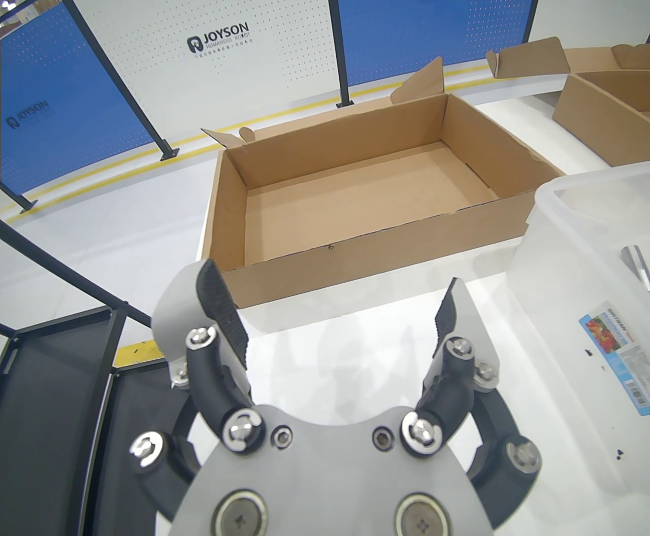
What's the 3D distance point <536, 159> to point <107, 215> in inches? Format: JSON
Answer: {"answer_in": 70.2}
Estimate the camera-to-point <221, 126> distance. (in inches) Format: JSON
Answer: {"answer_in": 65.0}
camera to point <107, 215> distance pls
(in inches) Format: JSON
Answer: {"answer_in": 51.6}
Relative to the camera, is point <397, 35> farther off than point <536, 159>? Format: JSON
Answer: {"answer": true}
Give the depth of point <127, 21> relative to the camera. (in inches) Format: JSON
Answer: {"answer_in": 44.7}
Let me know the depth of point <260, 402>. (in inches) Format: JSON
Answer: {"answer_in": 7.7}
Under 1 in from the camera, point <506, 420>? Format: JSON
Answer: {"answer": false}
